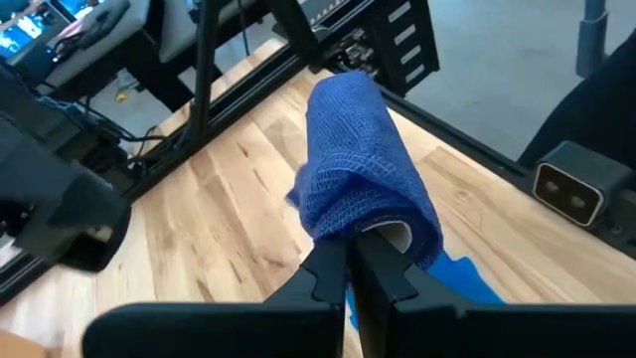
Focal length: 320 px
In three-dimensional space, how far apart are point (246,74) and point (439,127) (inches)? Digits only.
14.5
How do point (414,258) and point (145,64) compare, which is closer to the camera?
point (414,258)
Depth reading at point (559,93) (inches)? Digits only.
47.5
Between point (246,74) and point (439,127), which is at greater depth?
point (246,74)
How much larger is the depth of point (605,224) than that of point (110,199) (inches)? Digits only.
1.2
